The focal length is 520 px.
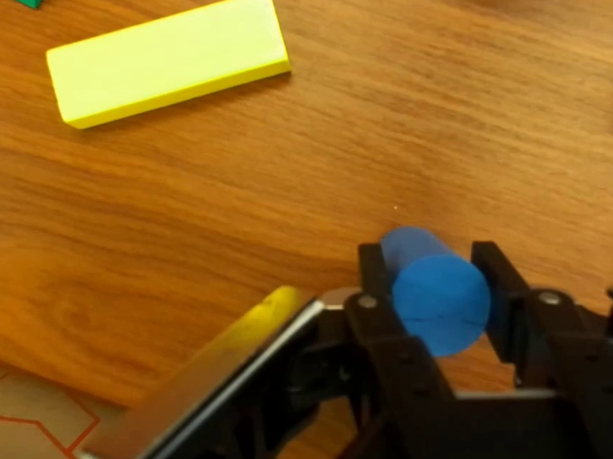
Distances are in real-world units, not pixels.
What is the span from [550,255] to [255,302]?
0.128 meters

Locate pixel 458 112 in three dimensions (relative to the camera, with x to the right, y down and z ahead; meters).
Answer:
(0.065, -0.050, 0.219)

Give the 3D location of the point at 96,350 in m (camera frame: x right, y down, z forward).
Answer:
(-0.090, 0.052, 0.233)

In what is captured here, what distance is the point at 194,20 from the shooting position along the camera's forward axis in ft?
0.691

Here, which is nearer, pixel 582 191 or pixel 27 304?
pixel 582 191

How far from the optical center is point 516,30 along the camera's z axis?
21.6 centimetres

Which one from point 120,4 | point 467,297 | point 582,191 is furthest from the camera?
point 120,4

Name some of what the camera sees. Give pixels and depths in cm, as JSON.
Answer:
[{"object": "blue block", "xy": [440, 301], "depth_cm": 14.7}]

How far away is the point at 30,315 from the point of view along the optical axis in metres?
0.235

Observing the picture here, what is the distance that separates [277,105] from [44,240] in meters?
0.117

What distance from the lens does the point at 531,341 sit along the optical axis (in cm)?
11.4

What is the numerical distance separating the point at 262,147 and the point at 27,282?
11.7cm

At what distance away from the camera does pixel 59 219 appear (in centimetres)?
23.5

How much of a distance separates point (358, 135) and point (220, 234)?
0.073m

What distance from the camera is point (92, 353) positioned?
0.763 feet

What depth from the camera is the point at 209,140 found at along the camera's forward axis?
0.750 ft

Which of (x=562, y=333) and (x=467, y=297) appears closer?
(x=562, y=333)

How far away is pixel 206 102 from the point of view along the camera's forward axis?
0.229m
